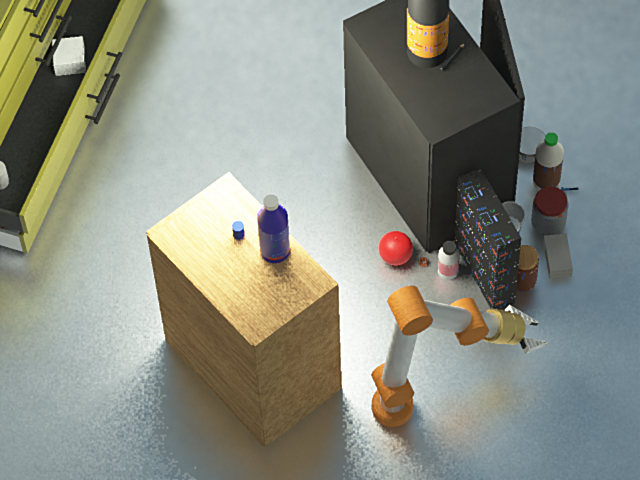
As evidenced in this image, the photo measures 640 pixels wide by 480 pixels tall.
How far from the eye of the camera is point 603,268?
16.988ft

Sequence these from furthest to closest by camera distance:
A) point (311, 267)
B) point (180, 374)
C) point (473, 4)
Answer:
1. point (473, 4)
2. point (180, 374)
3. point (311, 267)

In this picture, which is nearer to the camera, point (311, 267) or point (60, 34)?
point (311, 267)

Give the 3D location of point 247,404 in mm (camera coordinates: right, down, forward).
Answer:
(-156, 354, 4864)

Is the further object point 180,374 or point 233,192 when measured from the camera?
point 180,374

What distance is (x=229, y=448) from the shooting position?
4.970 m

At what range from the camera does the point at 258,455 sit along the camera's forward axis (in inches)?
195.27

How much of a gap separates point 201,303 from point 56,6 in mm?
895

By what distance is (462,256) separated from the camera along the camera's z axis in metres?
5.194

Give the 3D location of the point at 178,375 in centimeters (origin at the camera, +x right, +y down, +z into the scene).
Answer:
(-31.7, 30.3, 506.5)

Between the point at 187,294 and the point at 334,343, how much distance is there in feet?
1.126

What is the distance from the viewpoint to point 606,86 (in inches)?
213.90

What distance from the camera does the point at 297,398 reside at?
4.903 metres

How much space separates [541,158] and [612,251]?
0.889 feet

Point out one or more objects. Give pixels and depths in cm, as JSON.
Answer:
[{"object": "jar", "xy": [549, 211], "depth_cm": 514.5}]

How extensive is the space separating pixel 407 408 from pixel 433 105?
2.198 feet

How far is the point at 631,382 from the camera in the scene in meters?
5.028

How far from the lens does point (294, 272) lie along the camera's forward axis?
464.8 cm
